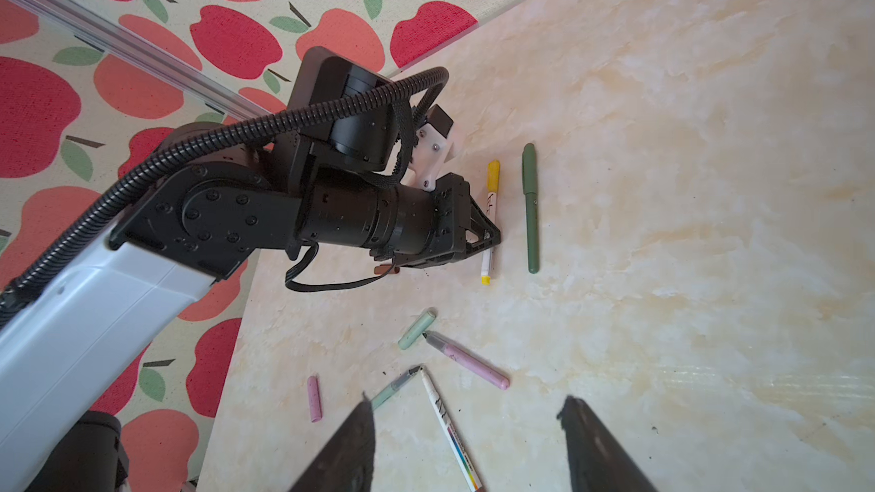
For the fingertips to be even with the yellow pen cap at pixel column 495, row 165, the arm must advance 32.5 cm.
From the end effector fingertips to the pink pen at pixel column 435, row 338 it is 30.1 cm.
The left/right gap between the gripper fingers and the yellow pen cap at pixel column 495, row 165 measures 3.7 cm right.
